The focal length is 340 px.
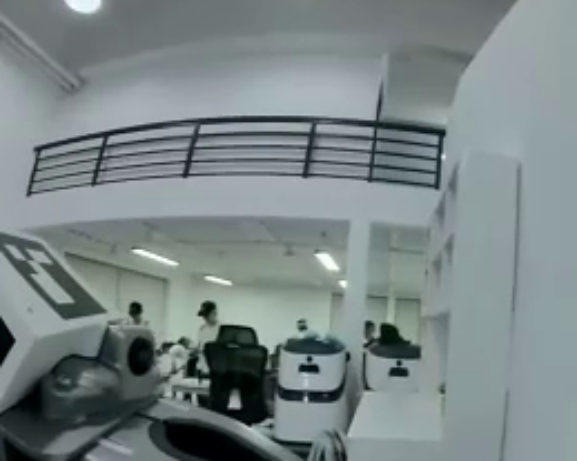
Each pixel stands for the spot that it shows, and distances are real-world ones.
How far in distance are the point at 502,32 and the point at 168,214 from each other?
12.986 feet

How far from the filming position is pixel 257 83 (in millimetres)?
4870

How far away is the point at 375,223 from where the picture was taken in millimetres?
3732

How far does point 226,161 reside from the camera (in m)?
4.52

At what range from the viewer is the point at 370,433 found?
124.3cm

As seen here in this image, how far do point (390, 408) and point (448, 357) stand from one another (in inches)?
28.52

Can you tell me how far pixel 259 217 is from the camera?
4.18 meters

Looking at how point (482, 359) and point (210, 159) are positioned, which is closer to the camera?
point (482, 359)

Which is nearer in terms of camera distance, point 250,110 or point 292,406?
point 292,406

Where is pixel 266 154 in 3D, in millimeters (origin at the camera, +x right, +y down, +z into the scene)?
(-281, -903, 4435)

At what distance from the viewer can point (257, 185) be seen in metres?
4.33

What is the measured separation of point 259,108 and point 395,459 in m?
4.44

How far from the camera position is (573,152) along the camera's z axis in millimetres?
795

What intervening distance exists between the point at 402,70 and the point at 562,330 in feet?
15.80

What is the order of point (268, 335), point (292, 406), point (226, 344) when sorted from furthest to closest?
point (268, 335), point (226, 344), point (292, 406)

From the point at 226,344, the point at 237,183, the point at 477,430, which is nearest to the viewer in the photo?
the point at 477,430

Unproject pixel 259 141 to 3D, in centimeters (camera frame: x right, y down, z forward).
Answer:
(-37.4, -108.1, 452.1)

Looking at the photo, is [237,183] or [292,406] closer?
[292,406]

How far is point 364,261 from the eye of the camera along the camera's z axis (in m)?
3.60

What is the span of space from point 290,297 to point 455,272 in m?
4.26

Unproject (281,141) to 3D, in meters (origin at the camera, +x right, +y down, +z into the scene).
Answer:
(-0.107, -1.074, 4.445)

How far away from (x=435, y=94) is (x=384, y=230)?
7.220ft

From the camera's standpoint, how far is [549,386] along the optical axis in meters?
0.68
